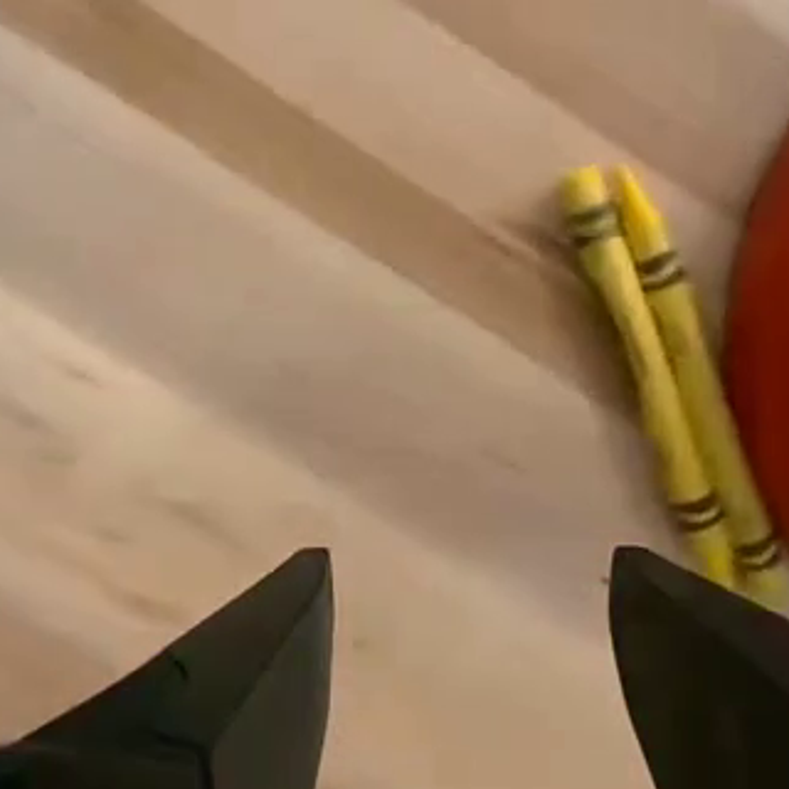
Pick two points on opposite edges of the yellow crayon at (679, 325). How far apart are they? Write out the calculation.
Physical size ≈ 9.8 cm
Edge pixels: (624, 167), (773, 595)
Size in pixels = √((773 − 624)² + (595 − 167)²) = 453 px
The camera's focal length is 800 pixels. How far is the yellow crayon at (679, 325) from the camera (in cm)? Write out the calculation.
Distance = focal length × physical size ÷ size in pixels = 800 × 9.8 ÷ 453 = 17.3 cm
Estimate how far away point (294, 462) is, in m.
0.172
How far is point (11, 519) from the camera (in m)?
0.172
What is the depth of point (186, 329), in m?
0.168
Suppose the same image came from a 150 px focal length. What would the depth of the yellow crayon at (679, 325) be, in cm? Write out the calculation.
Distance = focal length × physical size ÷ size in pixels = 150 × 9.8 ÷ 453 = 3.2 cm
